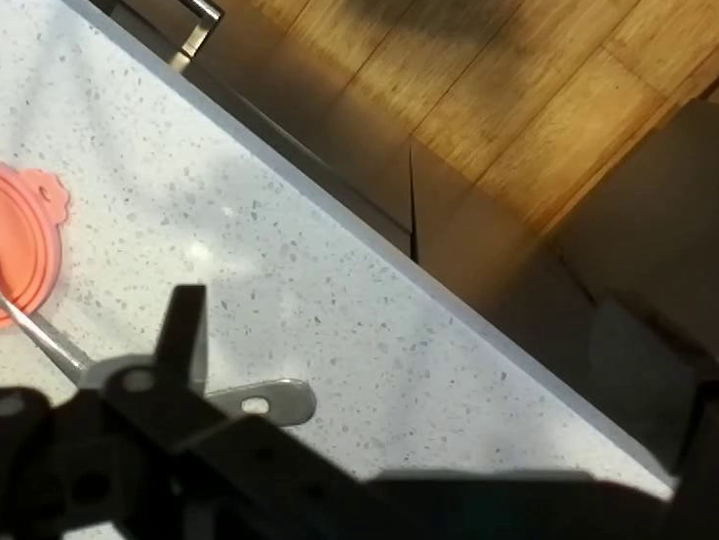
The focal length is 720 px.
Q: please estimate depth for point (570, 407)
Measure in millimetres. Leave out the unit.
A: 367
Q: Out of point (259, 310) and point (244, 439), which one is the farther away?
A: point (259, 310)
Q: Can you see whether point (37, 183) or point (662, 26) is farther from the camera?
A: point (662, 26)
